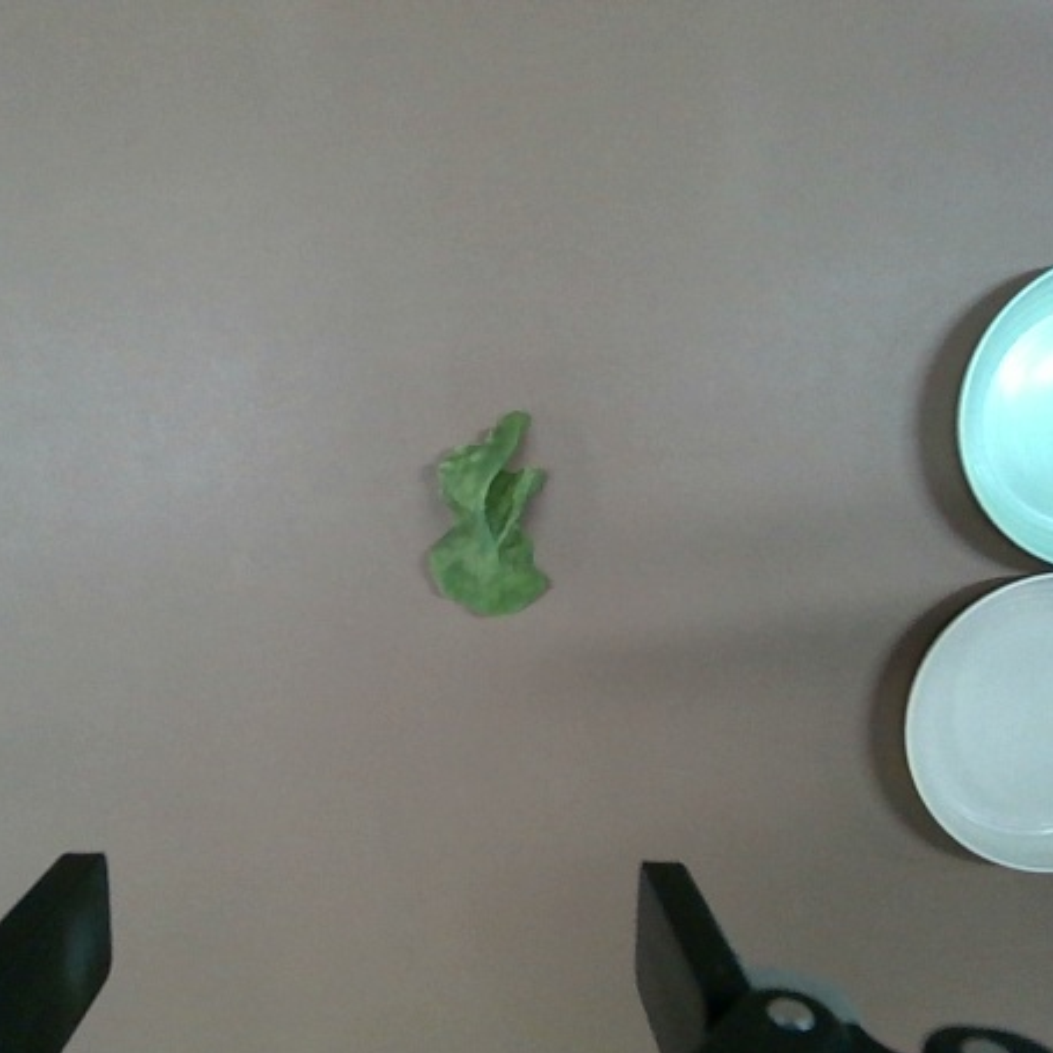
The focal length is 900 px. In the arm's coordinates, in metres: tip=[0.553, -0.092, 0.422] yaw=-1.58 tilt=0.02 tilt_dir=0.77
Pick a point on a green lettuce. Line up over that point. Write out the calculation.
Green lettuce: pixel (483, 569)
Going straight down, the gripper lands at: (424, 611)
Gap right in the picture ≈ 0.037 m
Gap up in the picture ≈ 0.029 m
Picture right, in the arm's axes = (cos(yaw), sin(yaw)) = (cos(-1.58), sin(-1.58)) = (-0.009, -1.000)
Picture up, in the arm's axes = (-sin(yaw), cos(yaw)) = (1.000, -0.009)
Move = gap right × picture right + gap up × picture up = 0.037 × (-0.009, -1.000) + 0.029 × (1.000, -0.009) = (0.029, -0.037) m
New position = tip + move = (0.553, -0.092) + (0.029, -0.037) = (0.582, -0.129) m
Length of the move = √(0.029² + (-0.037)²) = 0.047 m
Lined up before the move (within 0.02 m)? 0.047 ≥ 0.02, so no
